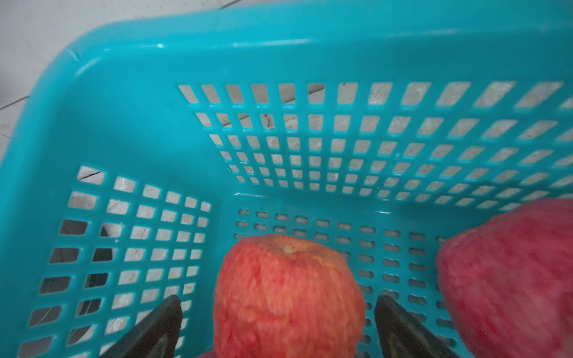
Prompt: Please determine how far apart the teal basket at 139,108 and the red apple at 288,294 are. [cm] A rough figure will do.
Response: roughly 10 centimeters

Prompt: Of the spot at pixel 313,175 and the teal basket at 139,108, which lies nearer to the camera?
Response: The teal basket at 139,108, I think.

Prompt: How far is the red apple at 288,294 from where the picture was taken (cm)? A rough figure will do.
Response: Roughly 7 centimeters.

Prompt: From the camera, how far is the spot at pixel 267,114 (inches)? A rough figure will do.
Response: It's 4 inches away.

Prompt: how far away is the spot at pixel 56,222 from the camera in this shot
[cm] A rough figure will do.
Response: Roughly 8 centimeters from the viewpoint.

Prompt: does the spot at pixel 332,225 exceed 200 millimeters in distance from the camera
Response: no

